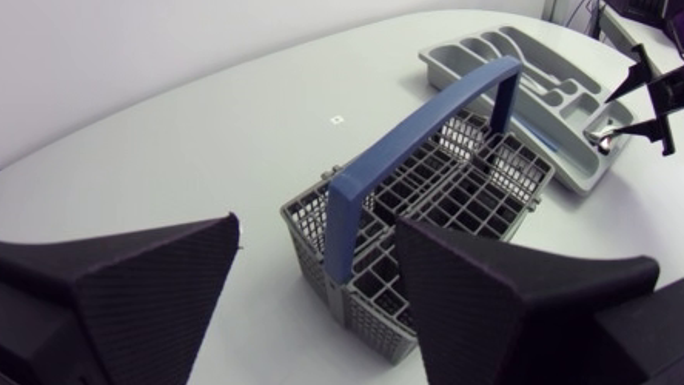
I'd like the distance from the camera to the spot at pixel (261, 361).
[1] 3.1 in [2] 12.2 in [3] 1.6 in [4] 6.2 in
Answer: 2
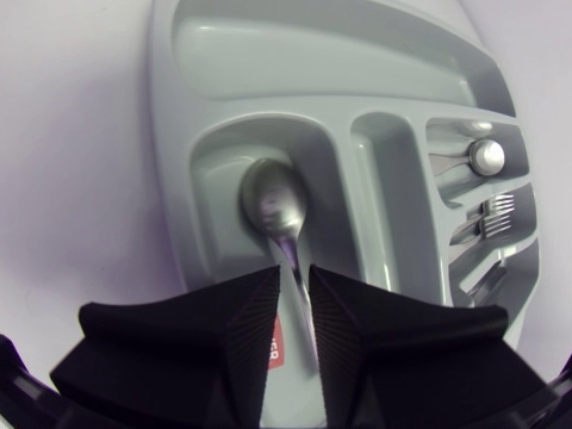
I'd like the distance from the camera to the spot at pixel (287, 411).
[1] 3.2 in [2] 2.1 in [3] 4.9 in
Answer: 3
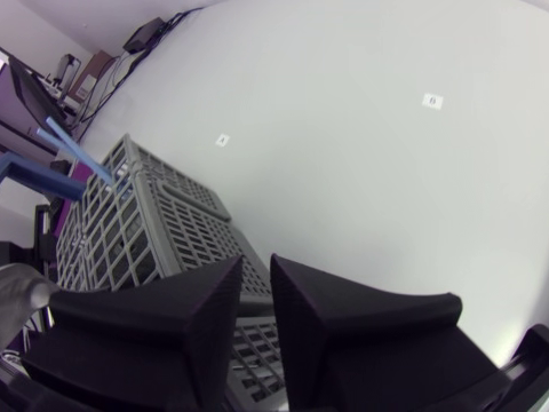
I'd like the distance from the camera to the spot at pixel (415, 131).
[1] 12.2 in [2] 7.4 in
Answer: 2
